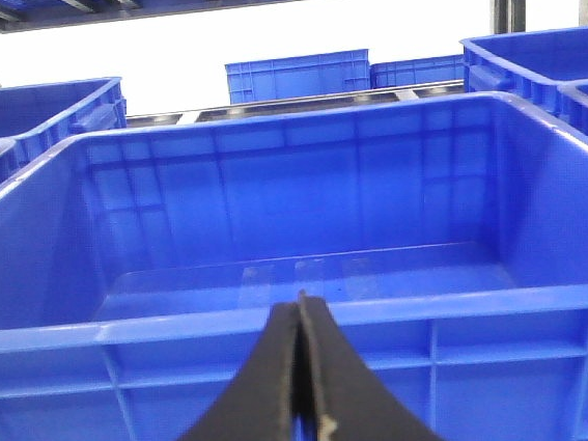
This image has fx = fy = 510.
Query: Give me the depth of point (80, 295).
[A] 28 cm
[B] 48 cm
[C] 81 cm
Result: [B] 48 cm
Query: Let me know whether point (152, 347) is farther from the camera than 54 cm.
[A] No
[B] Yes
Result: [A] No
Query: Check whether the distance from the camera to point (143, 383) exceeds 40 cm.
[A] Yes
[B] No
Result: [B] No
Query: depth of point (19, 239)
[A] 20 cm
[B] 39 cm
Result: [B] 39 cm
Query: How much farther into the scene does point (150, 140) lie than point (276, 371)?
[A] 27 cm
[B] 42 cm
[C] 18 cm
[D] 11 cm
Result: [B] 42 cm
